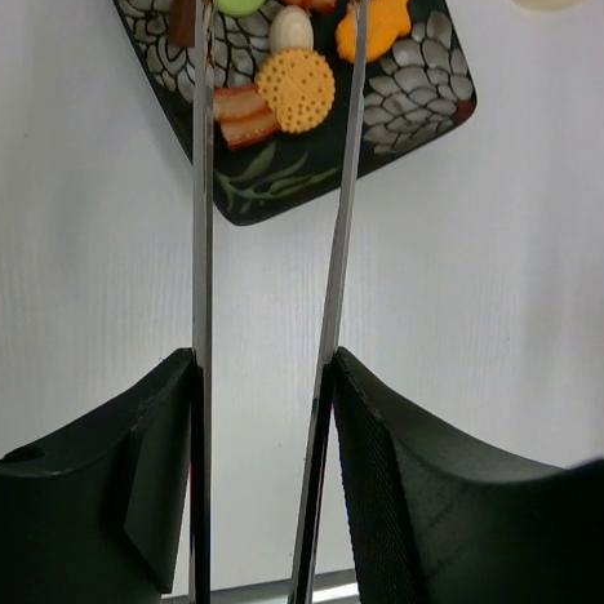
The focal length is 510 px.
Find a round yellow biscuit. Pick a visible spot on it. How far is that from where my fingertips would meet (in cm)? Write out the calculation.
Where the fingertips would meet: pixel (261, 360), depth: about 14.9 cm
Round yellow biscuit: pixel (296, 81), depth: about 29.5 cm
Forward = object depth - fingertip depth = 29.5 - 14.9 = 14.6 cm
Right of the fingertips: about 2.1 cm
Down from the fingertips: about -14.4 cm
Total distance = sqrt(forward^2 + right^2 + down^2) = sqrt(14.6^2 + 2.1^2 + (-14.4)^2) = 20.6 cm
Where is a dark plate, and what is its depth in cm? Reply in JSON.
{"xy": [420, 87], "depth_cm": 32.9}
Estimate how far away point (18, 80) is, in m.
0.28
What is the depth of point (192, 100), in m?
0.29
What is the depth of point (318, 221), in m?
0.34
